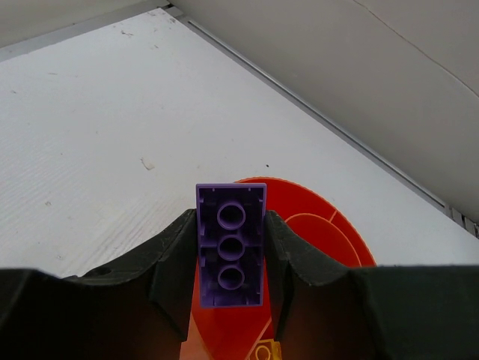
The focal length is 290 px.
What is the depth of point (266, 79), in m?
0.511
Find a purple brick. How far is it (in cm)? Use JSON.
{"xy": [230, 209], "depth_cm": 14.3}
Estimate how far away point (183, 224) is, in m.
0.120
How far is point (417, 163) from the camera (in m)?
0.536
